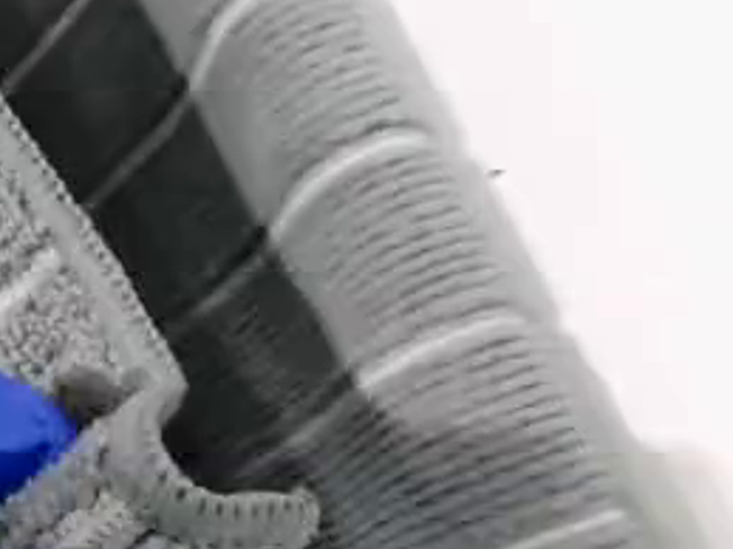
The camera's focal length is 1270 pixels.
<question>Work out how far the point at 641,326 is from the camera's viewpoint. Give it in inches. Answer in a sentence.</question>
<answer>That's 6.2 in.</answer>
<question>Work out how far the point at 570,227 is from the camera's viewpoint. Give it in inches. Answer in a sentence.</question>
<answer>That's 6.3 in.</answer>
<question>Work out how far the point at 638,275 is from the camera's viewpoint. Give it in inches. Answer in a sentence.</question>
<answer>That's 6.1 in.</answer>
